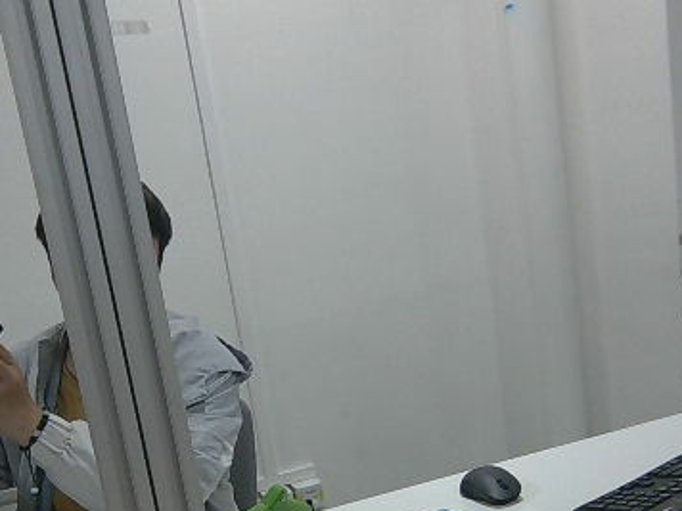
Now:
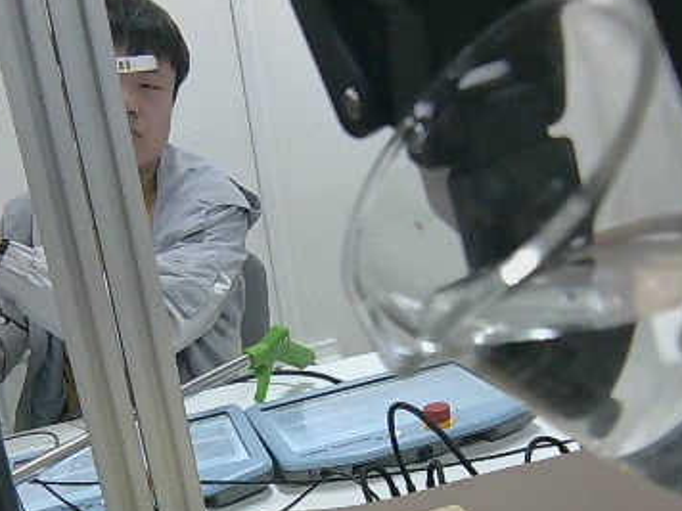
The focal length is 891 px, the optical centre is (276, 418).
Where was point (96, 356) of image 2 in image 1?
out of view
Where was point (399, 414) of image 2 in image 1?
out of view
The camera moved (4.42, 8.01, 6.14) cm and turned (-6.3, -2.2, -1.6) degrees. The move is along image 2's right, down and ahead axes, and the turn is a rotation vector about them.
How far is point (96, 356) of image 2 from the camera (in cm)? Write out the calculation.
Same point in image 1: out of view, so can't triangulate
Estimated depth: about 53.4 cm
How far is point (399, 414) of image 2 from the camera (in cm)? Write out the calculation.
Same point in image 1: out of view, so can't triangulate
Estimated depth: about 99.4 cm
